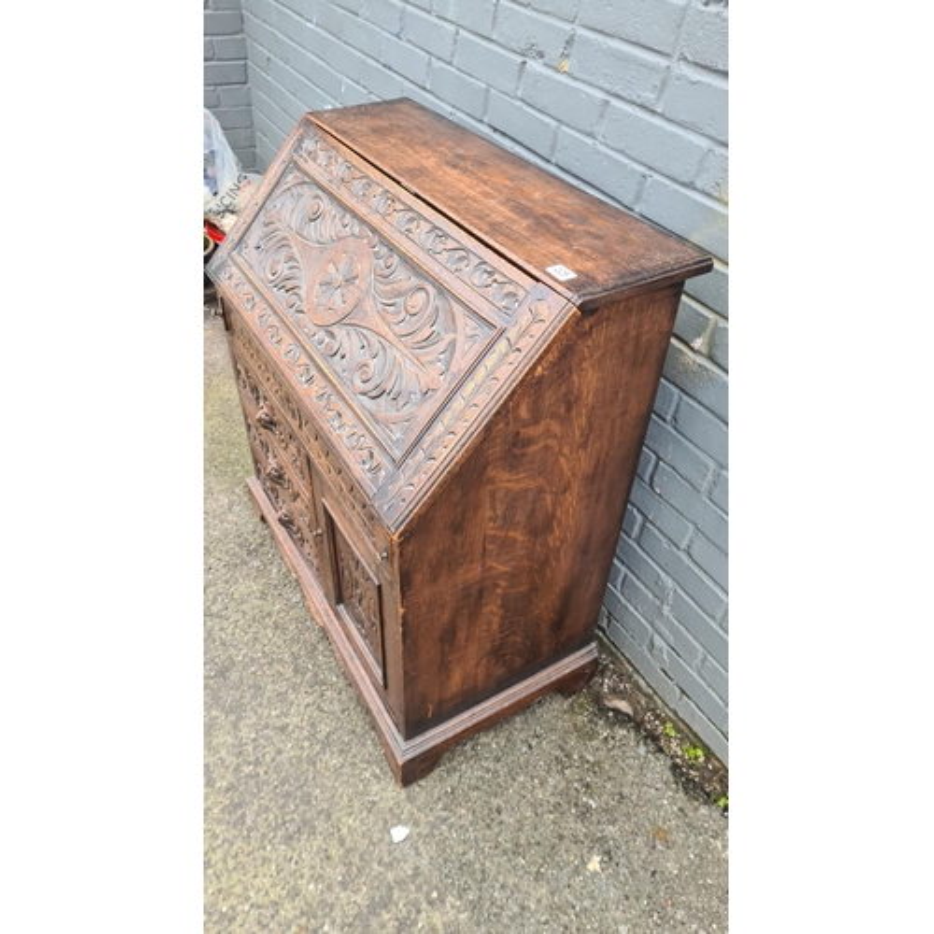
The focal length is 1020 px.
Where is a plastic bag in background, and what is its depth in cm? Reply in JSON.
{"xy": [223, 178], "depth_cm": 314.4}
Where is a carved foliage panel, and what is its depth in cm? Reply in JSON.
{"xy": [361, 307], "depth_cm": 165.3}
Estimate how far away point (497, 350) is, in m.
1.45
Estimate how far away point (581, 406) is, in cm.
153.1
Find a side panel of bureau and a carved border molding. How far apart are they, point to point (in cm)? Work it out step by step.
Side panel of bureau: pixel (531, 516), depth: about 162.9 cm
Carved border molding: pixel (309, 378), depth: about 167.7 cm
Difference in the image plane: about 42.6 cm
Depth difference = 167.7 - 162.9 = 4.8 cm
Distance = sqrt(difference in the image plane^2 + depth difference^2) = sqrt(42.6^2 + 4.8^2) = 42.9 cm
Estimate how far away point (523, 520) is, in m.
1.62
